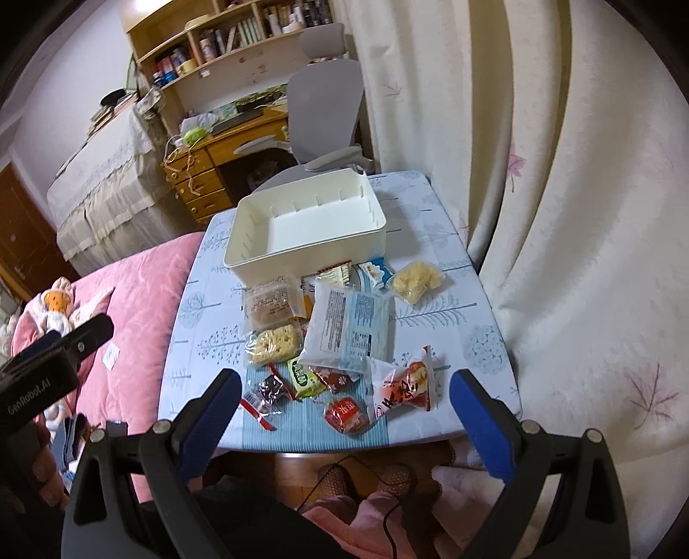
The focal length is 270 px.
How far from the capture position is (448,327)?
0.41 meters

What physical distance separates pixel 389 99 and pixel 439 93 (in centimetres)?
24.6

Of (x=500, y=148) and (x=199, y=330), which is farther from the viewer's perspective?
(x=199, y=330)

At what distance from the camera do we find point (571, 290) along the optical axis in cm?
20.9

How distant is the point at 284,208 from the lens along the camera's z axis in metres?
0.64

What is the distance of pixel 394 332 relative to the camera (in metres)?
0.42

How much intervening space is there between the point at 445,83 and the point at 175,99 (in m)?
1.88

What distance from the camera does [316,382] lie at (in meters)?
0.38

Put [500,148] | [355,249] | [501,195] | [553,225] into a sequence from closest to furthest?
[553,225]
[500,148]
[501,195]
[355,249]

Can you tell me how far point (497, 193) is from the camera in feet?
1.14

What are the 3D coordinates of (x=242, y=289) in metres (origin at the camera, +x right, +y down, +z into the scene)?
(-0.219, -0.014, 0.533)

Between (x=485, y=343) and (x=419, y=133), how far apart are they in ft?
1.80

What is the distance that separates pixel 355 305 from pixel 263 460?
2.972 ft

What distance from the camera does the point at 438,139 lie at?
470 millimetres

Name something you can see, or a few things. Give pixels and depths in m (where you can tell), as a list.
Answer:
- green pack [303, 376]: 0.387 m
- red-and-white bag [405, 388]: 0.315 m
- clear-wrapped brown cake [268, 305]
- cream curtain [559, 215]: 0.182 m
- snacks [327, 327]: 0.386 m
- large pale blue-and-white bag [349, 322]: 0.398 m

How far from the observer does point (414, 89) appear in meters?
0.48

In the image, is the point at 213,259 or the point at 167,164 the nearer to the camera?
the point at 213,259

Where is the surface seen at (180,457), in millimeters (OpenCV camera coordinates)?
(-50, 50, 58)
